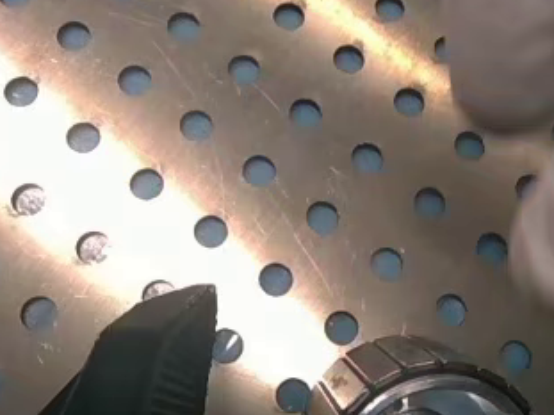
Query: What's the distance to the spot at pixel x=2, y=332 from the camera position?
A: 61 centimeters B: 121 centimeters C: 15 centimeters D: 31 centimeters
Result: C
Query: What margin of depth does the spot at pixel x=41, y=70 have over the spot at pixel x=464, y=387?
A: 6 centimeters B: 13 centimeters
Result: A
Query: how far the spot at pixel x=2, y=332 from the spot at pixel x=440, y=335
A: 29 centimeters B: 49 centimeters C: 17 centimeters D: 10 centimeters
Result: D
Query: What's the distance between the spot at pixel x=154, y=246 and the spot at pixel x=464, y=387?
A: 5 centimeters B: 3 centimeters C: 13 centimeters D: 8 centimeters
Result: D
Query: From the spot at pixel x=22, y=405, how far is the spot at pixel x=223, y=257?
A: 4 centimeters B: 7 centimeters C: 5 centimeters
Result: C
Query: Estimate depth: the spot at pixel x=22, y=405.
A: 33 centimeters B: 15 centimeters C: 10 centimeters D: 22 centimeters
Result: B
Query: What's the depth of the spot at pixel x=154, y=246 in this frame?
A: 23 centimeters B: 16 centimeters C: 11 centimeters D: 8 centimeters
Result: B
